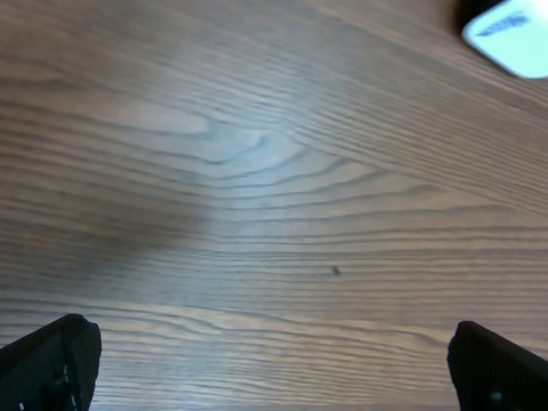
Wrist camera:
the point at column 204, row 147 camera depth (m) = 0.233
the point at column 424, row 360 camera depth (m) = 0.327
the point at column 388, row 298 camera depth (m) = 0.302
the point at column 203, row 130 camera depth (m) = 0.231
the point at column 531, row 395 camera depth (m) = 0.068
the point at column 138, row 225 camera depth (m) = 0.227
